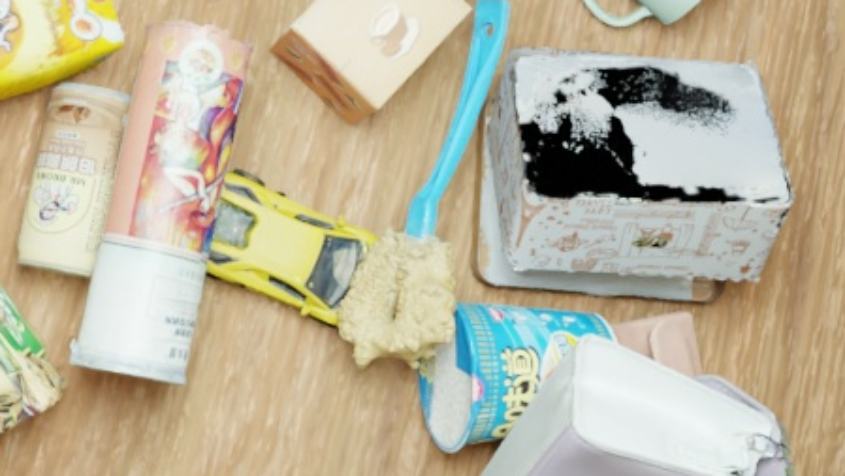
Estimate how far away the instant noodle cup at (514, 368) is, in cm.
111.1
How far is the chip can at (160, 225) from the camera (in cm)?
105.9
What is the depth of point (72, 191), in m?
1.061
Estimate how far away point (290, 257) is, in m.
1.097
